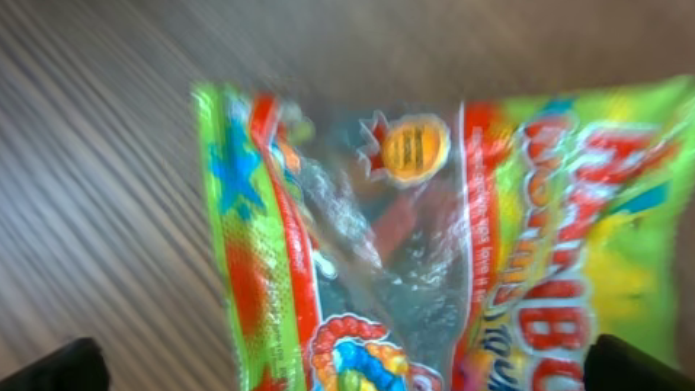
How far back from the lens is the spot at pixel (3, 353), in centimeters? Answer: Approximately 20.2 centimeters
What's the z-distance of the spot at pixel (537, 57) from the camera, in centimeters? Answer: Approximately 17.1 centimeters
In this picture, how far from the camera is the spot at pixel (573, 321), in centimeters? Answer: Approximately 17.4 centimeters
